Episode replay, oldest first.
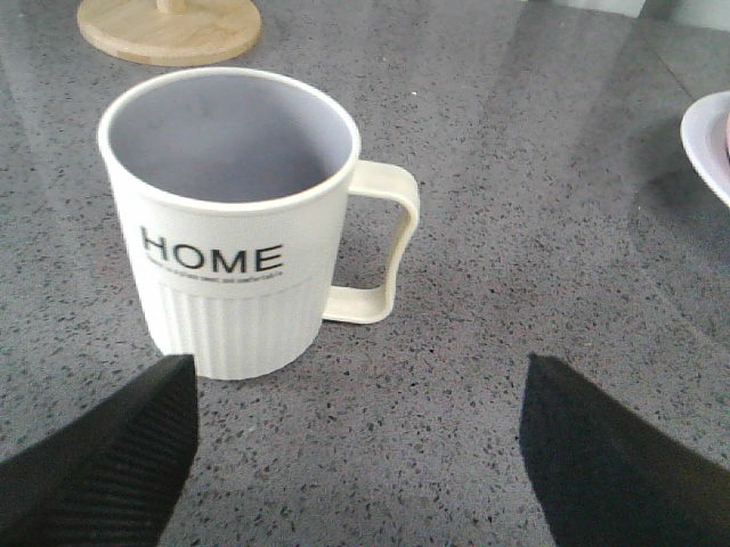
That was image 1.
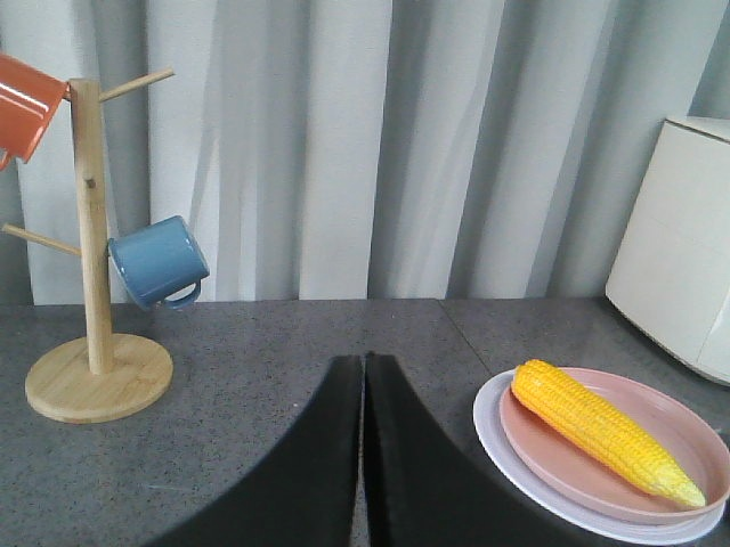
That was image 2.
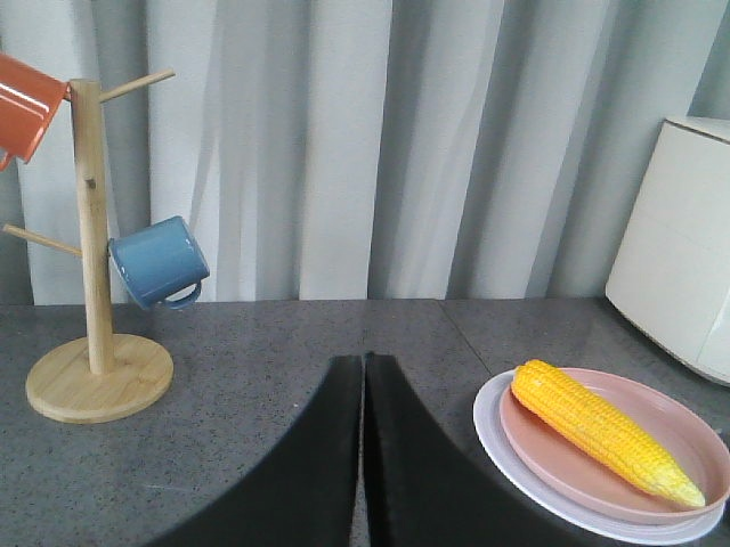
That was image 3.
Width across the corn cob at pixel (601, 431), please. Approx. 4.8 cm.
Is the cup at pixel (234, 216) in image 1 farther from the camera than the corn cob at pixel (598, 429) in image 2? No.
